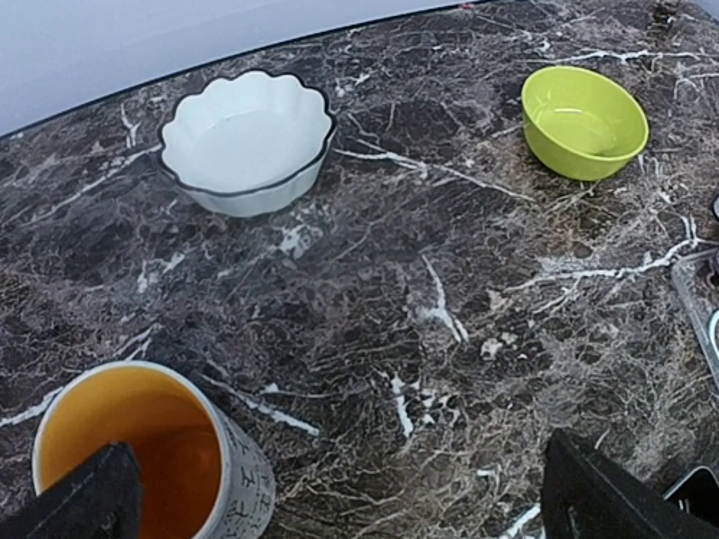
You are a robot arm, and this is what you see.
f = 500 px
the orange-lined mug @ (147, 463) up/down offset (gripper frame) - Down 6 in.
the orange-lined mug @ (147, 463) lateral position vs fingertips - Left 4 in.
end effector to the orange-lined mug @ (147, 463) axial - 4 in.
